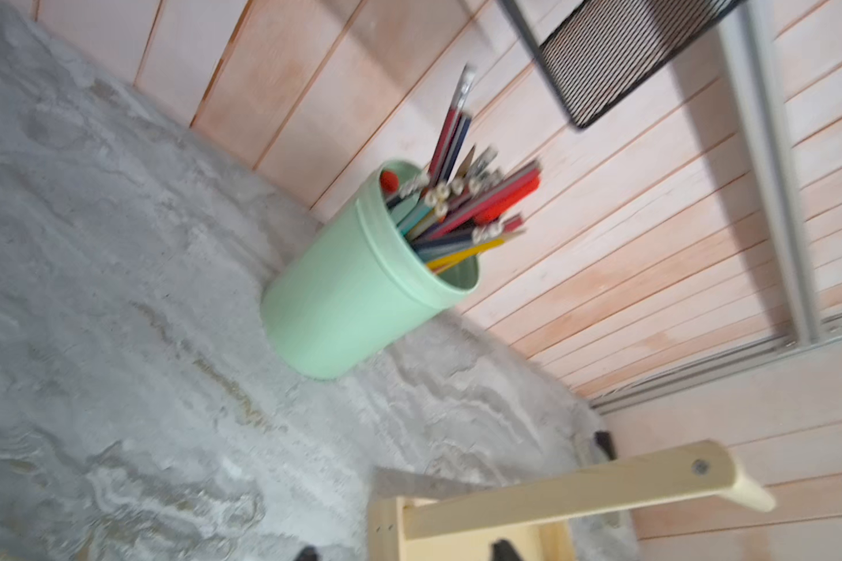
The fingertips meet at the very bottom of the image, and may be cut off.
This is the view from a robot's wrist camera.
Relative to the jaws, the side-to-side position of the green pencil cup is 0.031 meters to the left.
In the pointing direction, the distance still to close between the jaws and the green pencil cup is 0.184 meters.
